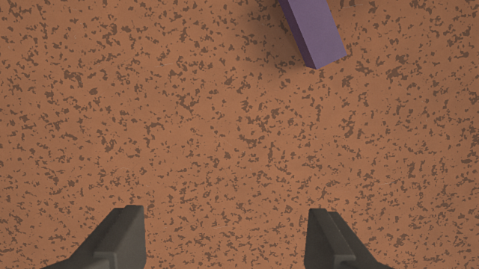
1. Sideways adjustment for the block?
right: 0.088 meters
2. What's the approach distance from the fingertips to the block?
about 0.231 meters
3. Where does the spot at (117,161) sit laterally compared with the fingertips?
left: 0.151 meters
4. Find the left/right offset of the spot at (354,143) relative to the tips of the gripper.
right: 0.164 meters
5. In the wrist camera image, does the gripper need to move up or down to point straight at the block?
up
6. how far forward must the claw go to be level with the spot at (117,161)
about 0.295 meters
